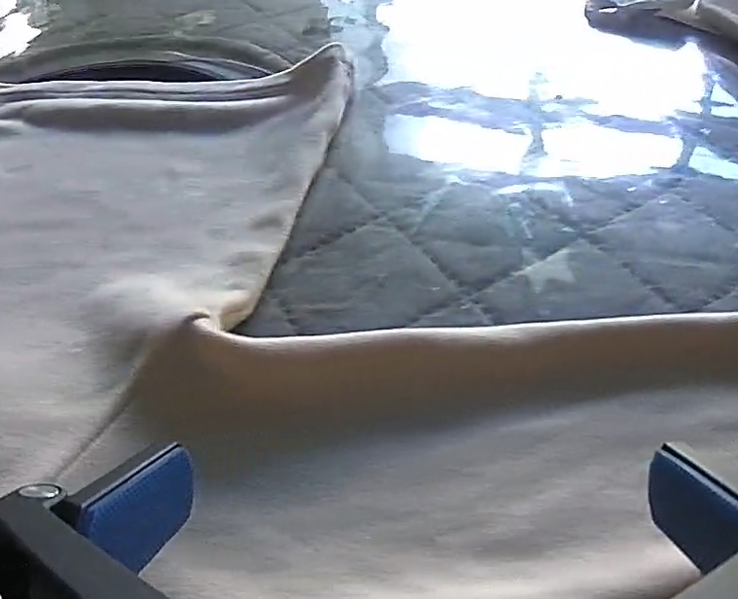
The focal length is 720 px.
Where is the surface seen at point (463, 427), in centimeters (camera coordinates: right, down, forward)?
(2.7, 3.7, 20.5)

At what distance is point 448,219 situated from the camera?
0.281 meters

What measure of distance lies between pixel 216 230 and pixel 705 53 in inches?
12.42

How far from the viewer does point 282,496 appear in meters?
0.189

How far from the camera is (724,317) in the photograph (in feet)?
0.714

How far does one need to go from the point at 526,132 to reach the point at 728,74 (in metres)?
0.154

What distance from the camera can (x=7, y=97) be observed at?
39.5 cm

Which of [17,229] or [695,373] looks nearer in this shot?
[695,373]

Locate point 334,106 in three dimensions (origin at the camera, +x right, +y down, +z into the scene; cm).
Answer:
(-1.7, -9.2, 33.9)

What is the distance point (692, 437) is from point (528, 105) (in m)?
0.207

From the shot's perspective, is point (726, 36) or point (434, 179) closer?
point (434, 179)

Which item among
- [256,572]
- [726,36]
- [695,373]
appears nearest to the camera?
[256,572]

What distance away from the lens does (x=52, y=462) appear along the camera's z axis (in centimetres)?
19.8

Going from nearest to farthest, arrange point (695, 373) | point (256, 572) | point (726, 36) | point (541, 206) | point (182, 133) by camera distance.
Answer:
point (256, 572) < point (695, 373) < point (541, 206) < point (182, 133) < point (726, 36)

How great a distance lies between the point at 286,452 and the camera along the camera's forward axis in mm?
201

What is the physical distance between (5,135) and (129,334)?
202 mm

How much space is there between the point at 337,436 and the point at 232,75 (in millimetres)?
258

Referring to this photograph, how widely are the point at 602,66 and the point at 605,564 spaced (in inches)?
11.83

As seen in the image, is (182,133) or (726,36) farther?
(726,36)

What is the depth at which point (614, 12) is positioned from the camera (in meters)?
0.444

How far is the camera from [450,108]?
0.348m

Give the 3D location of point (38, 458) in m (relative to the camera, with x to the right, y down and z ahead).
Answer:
(-0.099, 0.048, 0.199)

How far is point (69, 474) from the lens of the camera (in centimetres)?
19.4
